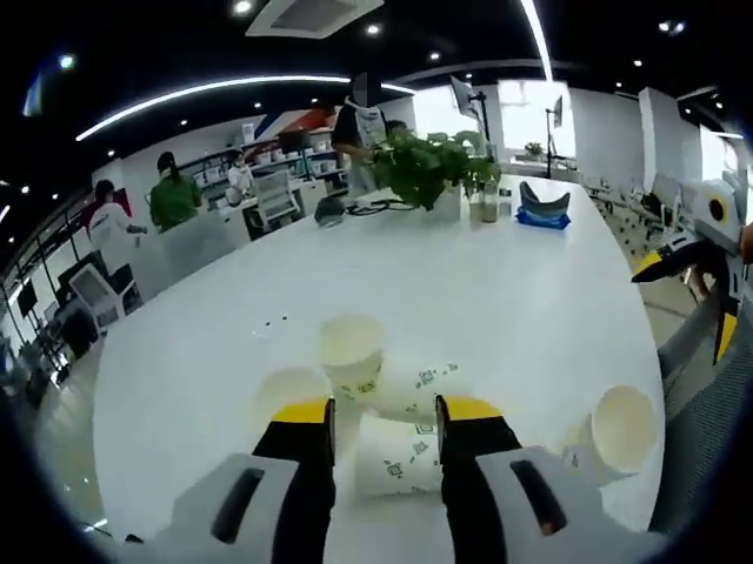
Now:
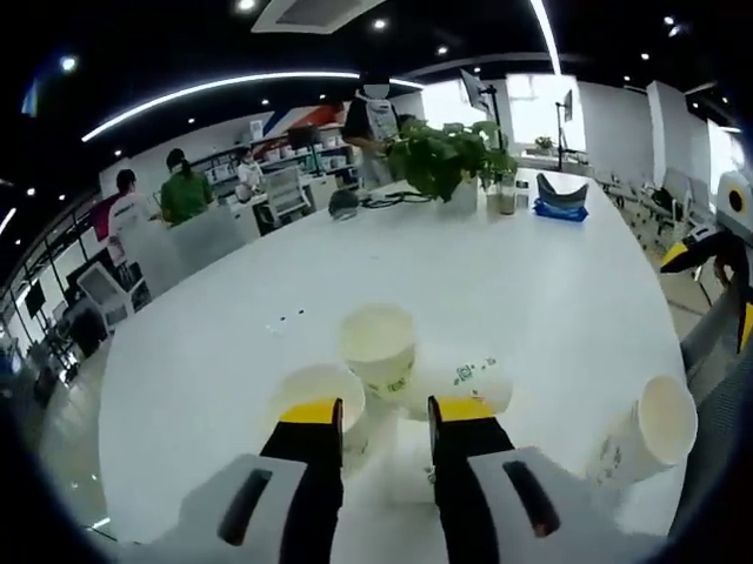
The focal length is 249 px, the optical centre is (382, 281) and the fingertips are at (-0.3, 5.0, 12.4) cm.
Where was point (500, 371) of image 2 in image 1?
[461, 377]
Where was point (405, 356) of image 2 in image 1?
[373, 361]
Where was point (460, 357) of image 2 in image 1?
[423, 362]
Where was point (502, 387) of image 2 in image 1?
[463, 391]
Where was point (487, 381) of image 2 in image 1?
[448, 385]
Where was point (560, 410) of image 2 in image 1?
[524, 415]
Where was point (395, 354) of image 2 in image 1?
[364, 358]
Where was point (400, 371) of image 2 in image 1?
[370, 375]
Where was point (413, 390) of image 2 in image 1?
[382, 392]
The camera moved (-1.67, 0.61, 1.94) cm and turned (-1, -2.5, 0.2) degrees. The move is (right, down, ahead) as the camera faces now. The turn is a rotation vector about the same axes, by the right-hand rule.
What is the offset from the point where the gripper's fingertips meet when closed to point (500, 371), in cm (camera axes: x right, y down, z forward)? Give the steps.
Same point in image 1: (461, 377)
Lens distortion: too large to triangulate
Depth ≈ 18.1 cm
Right of the camera ≈ 9.9 cm
Down from the camera ≈ 7.6 cm
Offset = (right, down, depth) − fingertips = (9.9, 7.6, 18.1) − (-0.3, 5.0, 12.4) = (10.2, 2.6, 5.7) cm
If I closed now, would that point be between the fingertips? no
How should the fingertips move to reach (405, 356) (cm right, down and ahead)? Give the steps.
Same point in image 1: (373, 361)
Lens distortion: small
With the camera's turn undone = (373, 361) rotated by (1, 2.5, -0.2) degrees = (384, 356)
Parallax in x = 384 − 405 = -21 px
Pixels from centre = 384 − 382 = 2 px
Depth = (focal length × move right − pixels from centre × move ahead) ÷ parallax = (249 × (-1.67) − 2 × 1.94) ÷ (-21) = (-415.83 − 3.88) ÷ (-21) = -419.71 ÷ (-21) = 20.0 cm
Right of the camera ≈ 1.9 cm
Down from the camera ≈ 6.3 cm
Offset = (right, down, depth) − fingertips = (1.9, 6.3, 20.0) − (-0.3, 5.0, 12.4) = (2.2, 1.3, 7.6) cm
If I closed now, would that point be between the fingertips? no
